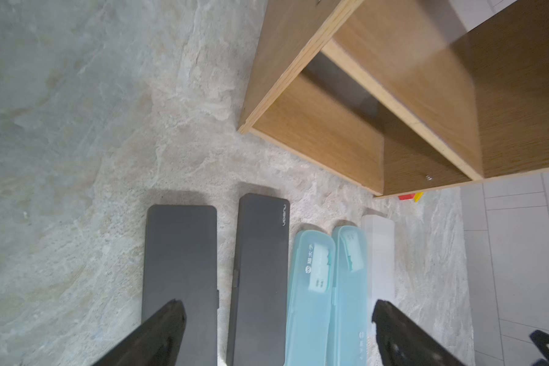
According to the wrist camera, the branded matte black rectangular case at (256, 338) sits relative to the claw's center line at 0.163 meters down.
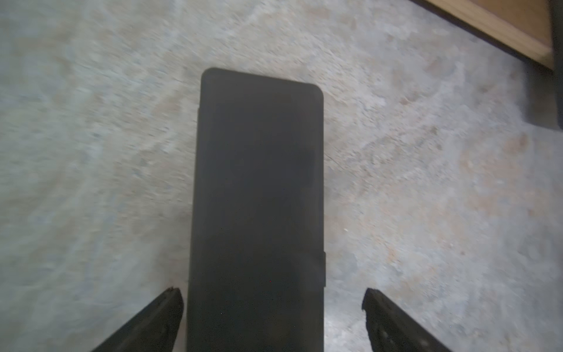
According to the wrist camera, the branded matte black rectangular case at (257, 253) sits relative to the claw's center line at 0.011 meters up.
